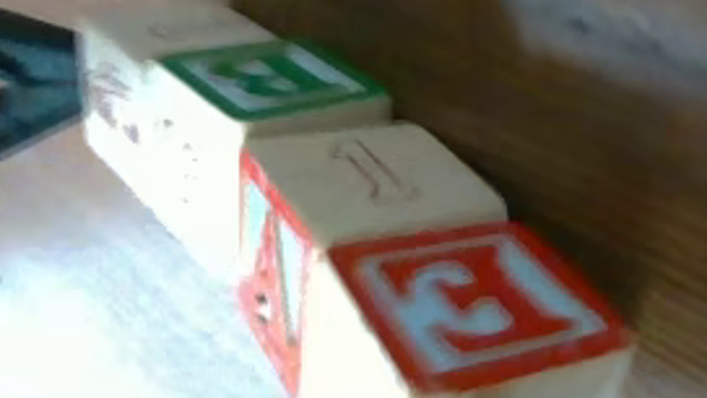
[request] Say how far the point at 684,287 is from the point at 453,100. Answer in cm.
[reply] around 4.8 centimeters
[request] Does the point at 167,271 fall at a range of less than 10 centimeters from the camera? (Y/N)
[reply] N
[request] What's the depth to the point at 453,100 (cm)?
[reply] around 13.4 centimeters
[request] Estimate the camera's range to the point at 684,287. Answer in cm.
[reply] around 10.4 centimeters
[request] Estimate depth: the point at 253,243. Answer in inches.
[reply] around 5.1 inches
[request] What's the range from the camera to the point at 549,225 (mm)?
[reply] around 122 millimeters
